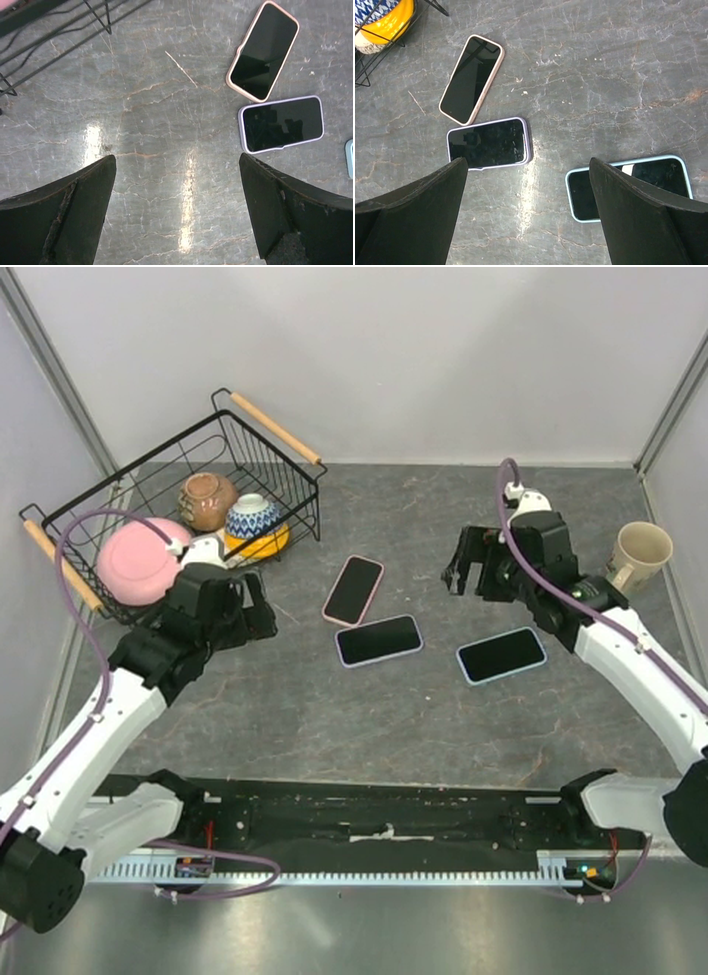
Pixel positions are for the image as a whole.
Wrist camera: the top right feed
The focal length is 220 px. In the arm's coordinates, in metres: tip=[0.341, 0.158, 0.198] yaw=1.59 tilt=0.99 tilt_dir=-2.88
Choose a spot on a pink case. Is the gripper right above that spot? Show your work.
Pink case: at (471, 79)
Going straight down, the gripper lands at: (571, 155)
Offset right in the image ≈ -0.163 m
Offset up in the image ≈ 0.132 m
Image right, in the arm's axes = (cos(yaw), sin(yaw)) = (cos(1.59), sin(1.59)) = (-0.019, 1.000)
Image up, in the arm's axes = (-sin(yaw), cos(yaw)) = (-1.000, -0.019)
Move = offset right · image right + offset up · image up = -0.163 · (-0.019, 1.000) + 0.132 · (-1.000, -0.019) = (-0.129, -0.166) m
Goal = tip + move = (0.341, 0.158) + (-0.129, -0.166) = (0.212, -0.008) m
Length of the move = √((-0.129)² + (-0.166)²) = 0.210 m
Lined up (within 0.02 m)? 0.210 ≥ 0.02, so no
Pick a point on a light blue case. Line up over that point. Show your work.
Light blue case: at (660, 175)
Going straight down, the gripper lands at: (571, 155)
Offset right in the image ≈ 0.116 m
Offset up in the image ≈ -0.025 m
Image right, in the arm's axes = (cos(yaw), sin(yaw)) = (cos(1.59), sin(1.59)) = (-0.019, 1.000)
Image up, in the arm's axes = (-sin(yaw), cos(yaw)) = (-1.000, -0.019)
Move = offset right · image right + offset up · image up = 0.116 · (-0.019, 1.000) + (-0.025) · (-1.000, -0.019) = (0.023, 0.116) m
Goal = tip + move = (0.341, 0.158) + (0.023, 0.116) = (0.364, 0.274) m
Length of the move = √(0.023² + 0.116²) = 0.118 m
Lined up to begin with (within 0.02 m)? 0.118 ≥ 0.02, so no
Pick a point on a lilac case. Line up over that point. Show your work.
Lilac case: at (488, 142)
Going straight down, the gripper lands at: (571, 155)
Offset right in the image ≈ -0.134 m
Offset up in the image ≈ 0.023 m
Image right, in the arm's axes = (cos(yaw), sin(yaw)) = (cos(1.59), sin(1.59)) = (-0.019, 1.000)
Image up, in the arm's axes = (-sin(yaw), cos(yaw)) = (-1.000, -0.019)
Move = offset right · image right + offset up · image up = -0.134 · (-0.019, 1.000) + 0.023 · (-1.000, -0.019) = (-0.020, -0.134) m
Goal = tip + move = (0.341, 0.158) + (-0.020, -0.134) = (0.321, 0.024) m
Length of the move = √((-0.020)² + (-0.134)²) = 0.135 m
Lined up to begin with (within 0.02 m)? 0.135 ≥ 0.02, so no
